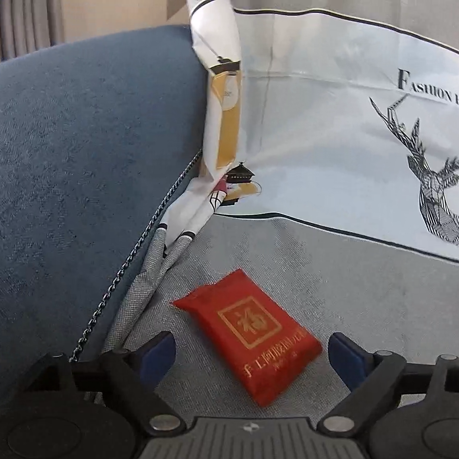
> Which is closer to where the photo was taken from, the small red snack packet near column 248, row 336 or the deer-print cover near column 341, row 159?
Depth-wise, of the small red snack packet near column 248, row 336 and the deer-print cover near column 341, row 159, the nearer is the small red snack packet.
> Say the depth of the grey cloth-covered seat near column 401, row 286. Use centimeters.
In this image, the depth of the grey cloth-covered seat near column 401, row 286 is roughly 20.8 cm.
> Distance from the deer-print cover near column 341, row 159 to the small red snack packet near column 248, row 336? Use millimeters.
The straight-line distance between the small red snack packet near column 248, row 336 and the deer-print cover near column 341, row 159 is 242 mm.
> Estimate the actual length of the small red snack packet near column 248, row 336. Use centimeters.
The true length of the small red snack packet near column 248, row 336, not its pixel size, is 7.4 cm.
